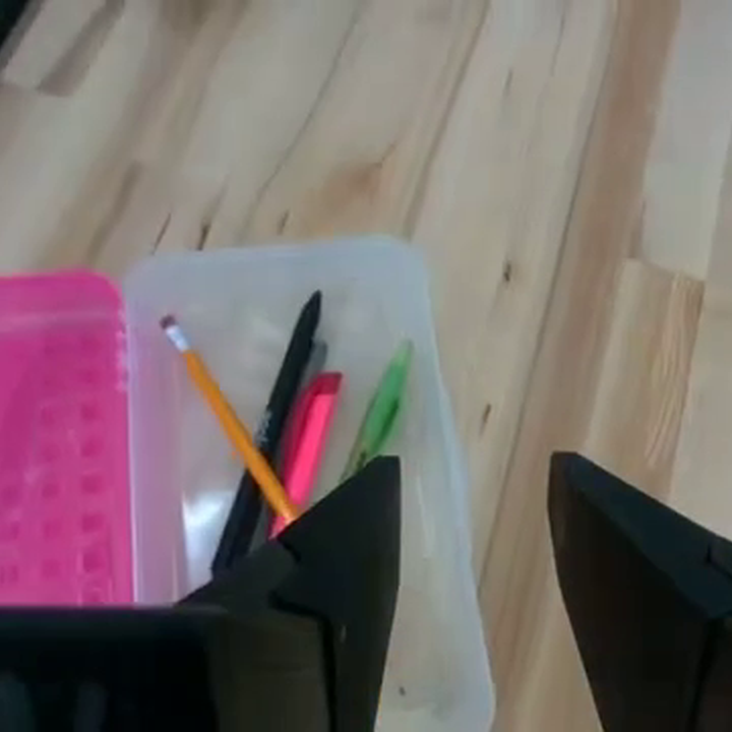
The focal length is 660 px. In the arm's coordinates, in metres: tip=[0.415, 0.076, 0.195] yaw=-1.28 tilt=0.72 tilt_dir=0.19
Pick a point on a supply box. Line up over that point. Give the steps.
Supply box: pixel (222, 316)
Where the gripper would land: (407, 573)
Offset right in the image ≈ -0.090 m
Offset up in the image ≈ 0.117 m
Image right, in the arm's axes = (cos(yaw), sin(yaw)) = (cos(-1.28), sin(-1.28)) = (0.287, -0.958)
Image up, in the arm's axes = (-sin(yaw), cos(yaw)) = (0.958, 0.287)
Move = offset right × image right + offset up × image up = -0.090 × (0.287, -0.958) + 0.117 × (0.958, 0.287) = (0.086, 0.120) m
Goal = tip + move = (0.415, 0.076) + (0.086, 0.120) = (0.501, 0.196) m
Length of the move = √(0.086² + 0.120²) = 0.148 m
Already lined up (within 0.02 m)? 0.148 ≥ 0.02, so no
